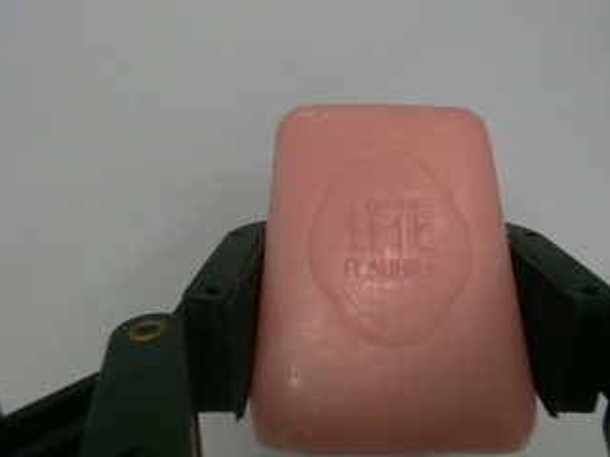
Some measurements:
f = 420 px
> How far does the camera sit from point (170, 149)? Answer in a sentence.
The scene depth at point (170, 149) is 7.3 in.
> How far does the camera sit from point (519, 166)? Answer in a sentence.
The scene depth at point (519, 166) is 6.8 in.
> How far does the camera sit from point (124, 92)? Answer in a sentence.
The scene depth at point (124, 92) is 7.9 in.
